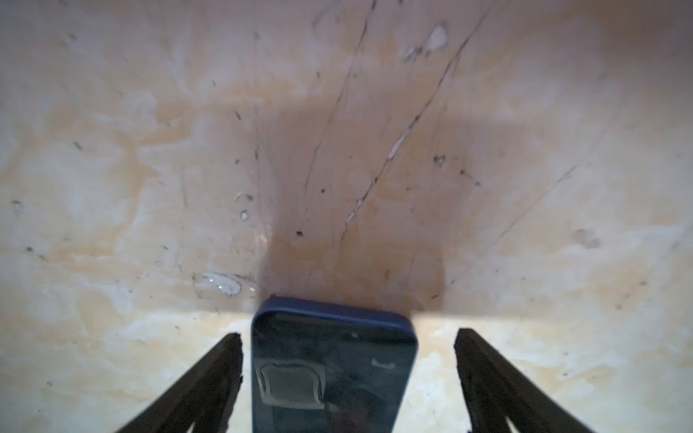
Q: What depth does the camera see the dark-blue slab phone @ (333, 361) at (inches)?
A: Around 4.3 inches.
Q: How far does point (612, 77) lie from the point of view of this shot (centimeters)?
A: 7.7 centimeters or so.
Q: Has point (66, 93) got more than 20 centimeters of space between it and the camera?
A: No.
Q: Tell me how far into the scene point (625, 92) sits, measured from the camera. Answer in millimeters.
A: That's 79 millimeters.
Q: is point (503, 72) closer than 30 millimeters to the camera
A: No.
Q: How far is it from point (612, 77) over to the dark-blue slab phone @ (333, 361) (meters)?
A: About 0.142 meters, straight-line.
